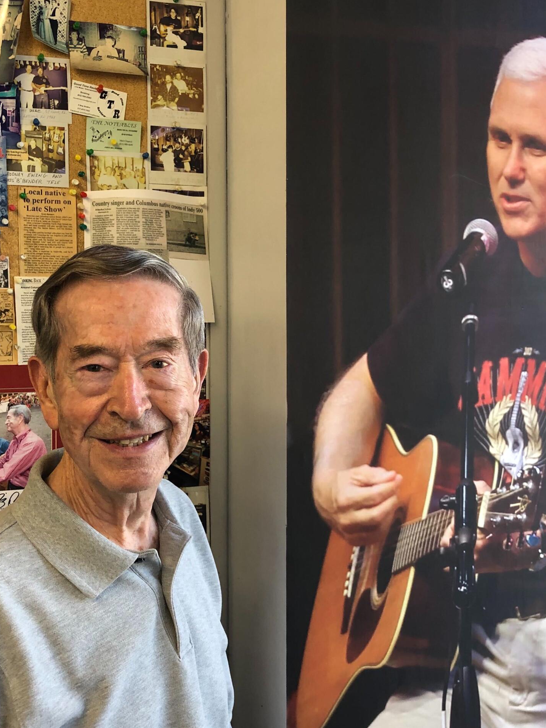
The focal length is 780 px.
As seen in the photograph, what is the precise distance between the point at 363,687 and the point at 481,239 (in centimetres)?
76

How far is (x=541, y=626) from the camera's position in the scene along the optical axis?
1.43 m

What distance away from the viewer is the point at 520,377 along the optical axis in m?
1.39

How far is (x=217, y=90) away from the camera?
1.47 metres

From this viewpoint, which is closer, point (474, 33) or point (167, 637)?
point (167, 637)

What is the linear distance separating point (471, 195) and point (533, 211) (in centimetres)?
14

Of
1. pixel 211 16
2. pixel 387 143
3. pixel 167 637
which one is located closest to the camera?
pixel 167 637

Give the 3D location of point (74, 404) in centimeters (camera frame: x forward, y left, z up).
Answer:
(100, 26, -5)

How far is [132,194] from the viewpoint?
1.41 meters

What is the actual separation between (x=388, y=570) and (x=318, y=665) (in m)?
0.18

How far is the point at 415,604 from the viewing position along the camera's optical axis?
50.9 inches

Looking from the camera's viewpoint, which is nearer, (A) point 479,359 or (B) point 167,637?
(B) point 167,637

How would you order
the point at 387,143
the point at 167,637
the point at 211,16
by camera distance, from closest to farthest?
the point at 167,637 < the point at 387,143 < the point at 211,16

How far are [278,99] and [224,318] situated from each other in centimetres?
44

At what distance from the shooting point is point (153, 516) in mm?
1190

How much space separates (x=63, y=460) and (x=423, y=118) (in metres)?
0.78

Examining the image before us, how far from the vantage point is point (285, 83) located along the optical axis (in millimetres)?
1193

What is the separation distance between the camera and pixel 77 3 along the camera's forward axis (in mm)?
1363

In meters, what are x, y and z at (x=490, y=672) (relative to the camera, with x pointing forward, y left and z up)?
(1.38, -0.38, -0.54)

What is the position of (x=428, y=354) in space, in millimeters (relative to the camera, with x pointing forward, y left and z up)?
(1290, -256, 16)

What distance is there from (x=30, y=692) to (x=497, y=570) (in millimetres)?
822

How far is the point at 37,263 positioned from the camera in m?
1.36
